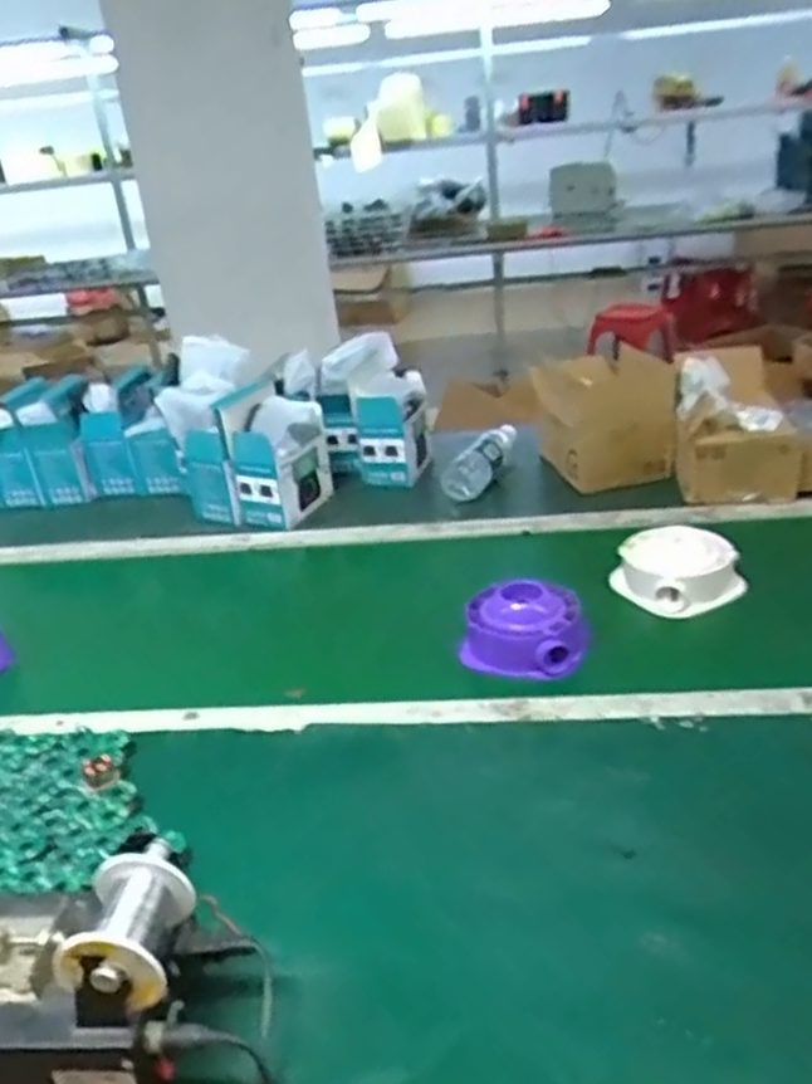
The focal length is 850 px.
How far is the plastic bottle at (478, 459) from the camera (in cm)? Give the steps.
Edge pixels: (515, 429), (447, 497)
Physical size ≈ 16.3 cm
Apparent size = √((515 − 447)² + (497 − 429)²) = 96 px
Depth = focal length × physical size ÷ apparent size = 850 × 16.3 ÷ 96 = 144.3 cm
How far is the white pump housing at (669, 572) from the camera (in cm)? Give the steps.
Edge pixels: (608, 581), (746, 581)
Physical size ≈ 17.5 cm
Apparent size = 746 − 608 = 138 px
Depth = focal length × physical size ÷ apparent size = 850 × 17.5 ÷ 138 = 107.8 cm
